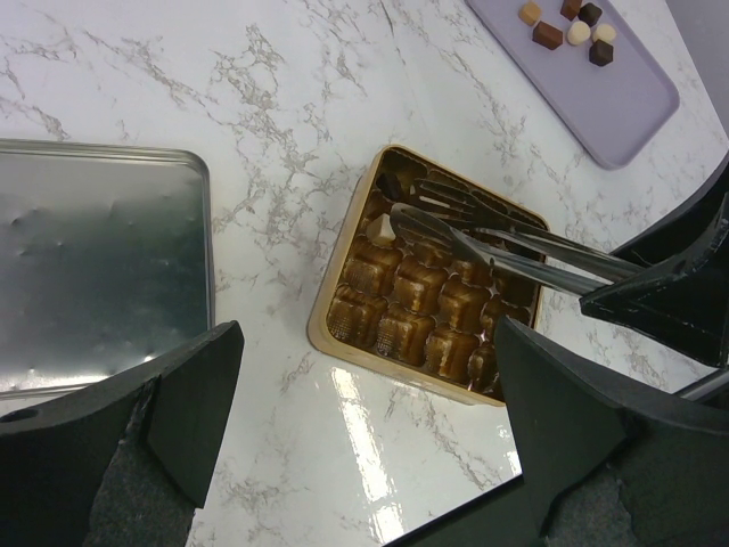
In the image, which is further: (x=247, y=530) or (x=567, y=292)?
(x=247, y=530)

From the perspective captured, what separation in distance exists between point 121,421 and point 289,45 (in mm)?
441

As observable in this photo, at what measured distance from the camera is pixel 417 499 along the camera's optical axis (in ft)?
1.22

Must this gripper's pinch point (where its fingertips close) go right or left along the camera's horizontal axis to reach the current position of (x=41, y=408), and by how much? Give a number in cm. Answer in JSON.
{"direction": "left", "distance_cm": 5.6}

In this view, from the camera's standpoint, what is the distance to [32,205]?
0.33 m

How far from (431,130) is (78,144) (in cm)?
32.3

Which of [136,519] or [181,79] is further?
[181,79]

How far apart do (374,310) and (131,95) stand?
0.27 m

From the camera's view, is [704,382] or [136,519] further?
[704,382]

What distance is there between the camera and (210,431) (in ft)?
0.40

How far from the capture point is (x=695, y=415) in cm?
7.0

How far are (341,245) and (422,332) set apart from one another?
101 millimetres

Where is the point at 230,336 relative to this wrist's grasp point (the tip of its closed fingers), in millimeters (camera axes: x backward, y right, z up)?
(11, -42, -1)

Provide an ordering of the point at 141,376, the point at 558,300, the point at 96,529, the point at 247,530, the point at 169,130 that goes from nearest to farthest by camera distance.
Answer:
the point at 96,529
the point at 141,376
the point at 247,530
the point at 169,130
the point at 558,300

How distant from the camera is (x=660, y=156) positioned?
1.949 ft

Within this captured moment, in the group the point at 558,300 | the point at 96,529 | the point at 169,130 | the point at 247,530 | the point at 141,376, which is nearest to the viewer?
the point at 96,529

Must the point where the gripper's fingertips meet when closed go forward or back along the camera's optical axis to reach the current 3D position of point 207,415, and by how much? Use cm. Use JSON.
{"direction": "back", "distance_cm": 3.1}

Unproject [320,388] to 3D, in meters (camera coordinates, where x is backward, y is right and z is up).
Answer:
(-0.367, -0.041, -0.093)

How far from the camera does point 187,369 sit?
0.11m

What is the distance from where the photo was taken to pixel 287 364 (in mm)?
363

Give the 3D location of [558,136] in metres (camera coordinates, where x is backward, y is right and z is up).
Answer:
(-0.536, 0.227, 0.168)

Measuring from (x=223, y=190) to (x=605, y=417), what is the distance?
35.7cm

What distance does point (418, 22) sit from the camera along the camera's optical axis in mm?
503

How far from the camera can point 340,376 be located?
0.38 m

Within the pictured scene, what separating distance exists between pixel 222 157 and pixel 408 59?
0.24 metres

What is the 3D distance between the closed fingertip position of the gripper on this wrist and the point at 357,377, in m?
0.24

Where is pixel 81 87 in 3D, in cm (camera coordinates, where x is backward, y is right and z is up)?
(-36.0, -23.6, 15.3)
